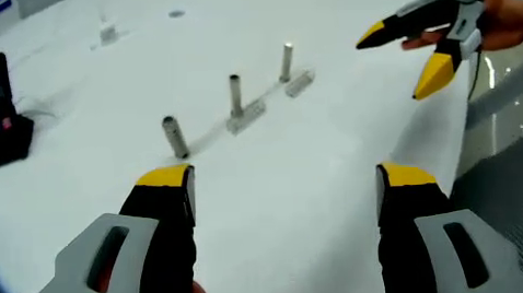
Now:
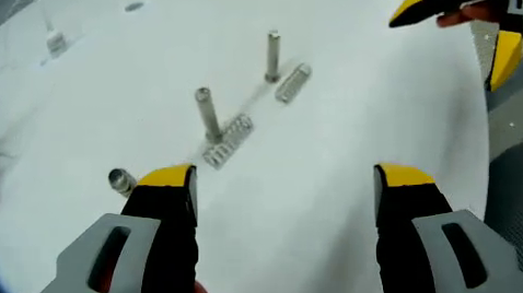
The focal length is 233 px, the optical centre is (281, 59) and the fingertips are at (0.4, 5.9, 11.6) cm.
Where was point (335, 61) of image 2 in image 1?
[338, 71]
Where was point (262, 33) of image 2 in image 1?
[281, 45]
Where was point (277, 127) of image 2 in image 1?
[285, 114]
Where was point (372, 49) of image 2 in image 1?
[368, 65]
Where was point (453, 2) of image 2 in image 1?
[414, 29]
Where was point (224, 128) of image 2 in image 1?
[245, 107]
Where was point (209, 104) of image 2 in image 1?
[237, 88]
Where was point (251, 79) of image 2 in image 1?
[268, 78]
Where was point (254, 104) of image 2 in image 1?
[268, 95]
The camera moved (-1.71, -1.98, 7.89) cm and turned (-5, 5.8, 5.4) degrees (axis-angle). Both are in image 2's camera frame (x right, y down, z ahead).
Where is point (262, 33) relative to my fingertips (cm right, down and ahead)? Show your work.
In image 1: (281, 45)
Lens distortion: small
Corrected for the turn = (281, 45) rotated by (5, -5.8, -5.4) degrees = (255, 25)
Disparity in y = 25 - 33 = -8 px, too small to triangulate
Estimated depth ~ 31.9 cm
Right of the camera = (x - centre x) * depth / focal length = (262 - 281) * 31.9 / 233 = -2.6 cm
Down from the camera = (y - centre y) * depth / focal length = (33 - 59) * 31.9 / 233 = -3.6 cm
Offset = (right, down, depth) - fingertips = (-2.6, -3.6, 31.9) - (0.4, 5.9, 11.6) = (-3.0, -9.5, 20.3) cm
Between the fingers? no
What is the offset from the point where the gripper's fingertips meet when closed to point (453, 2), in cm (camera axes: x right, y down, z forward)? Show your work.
In image 1: (414, 29)
Lens distortion: too large to triangulate
Estimated depth ~ 19.0 cm
Right of the camera ~ 18.0 cm
Down from the camera ~ -5.9 cm
Offset = (right, down, depth) - fingertips = (18.0, -5.9, 19.0) - (0.4, 5.9, 11.6) = (17.6, -11.8, 7.4) cm
Between the fingers? no
